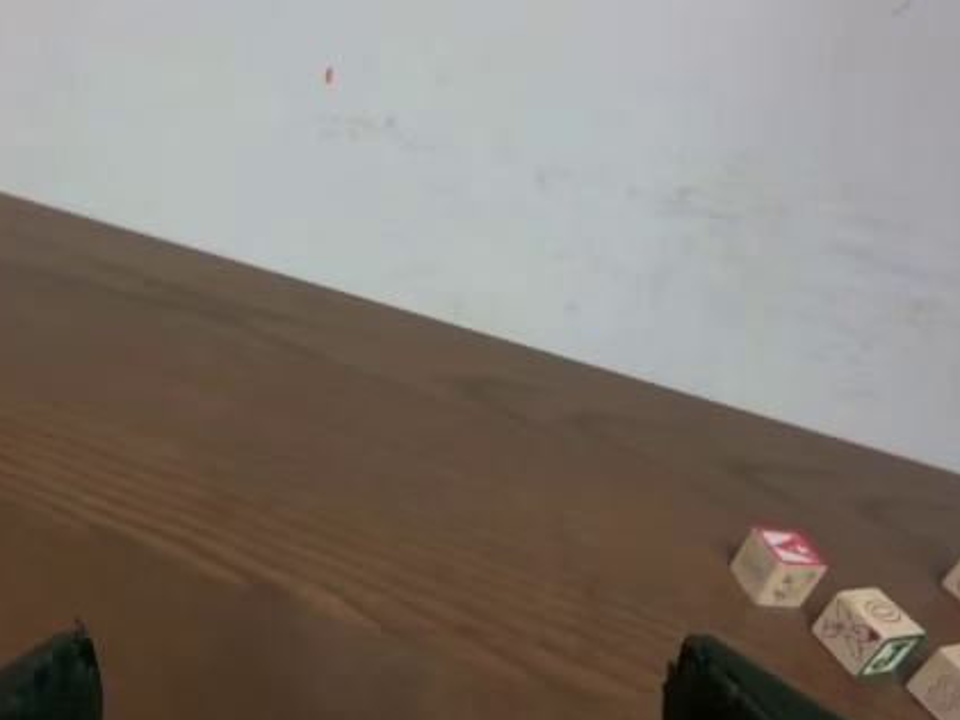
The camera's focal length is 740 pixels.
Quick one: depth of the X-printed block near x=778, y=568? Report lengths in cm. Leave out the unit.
38.2

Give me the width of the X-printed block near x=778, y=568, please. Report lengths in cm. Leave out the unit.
4.1

